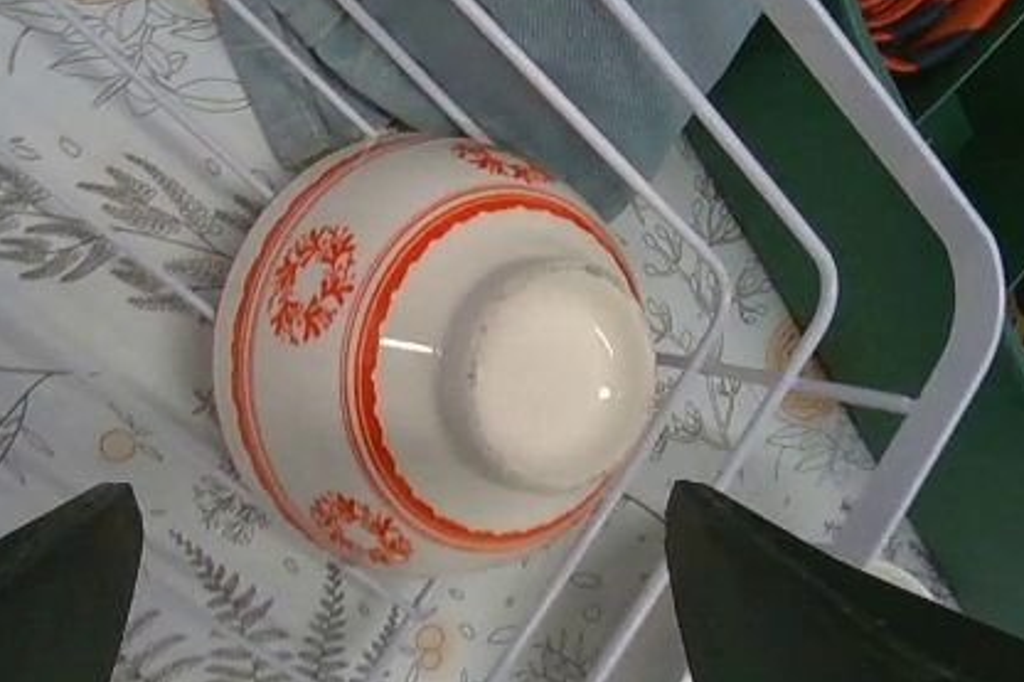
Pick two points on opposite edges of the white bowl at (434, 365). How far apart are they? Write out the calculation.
Real size ~ 10.0 cm
Edge pixels: (299, 531), (560, 183)
Size in the image = sqrt((560 - 299)**2 + (531 - 183)**2) = 435 px
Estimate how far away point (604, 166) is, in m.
0.253
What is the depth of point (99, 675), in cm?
13.1
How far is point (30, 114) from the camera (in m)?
0.226
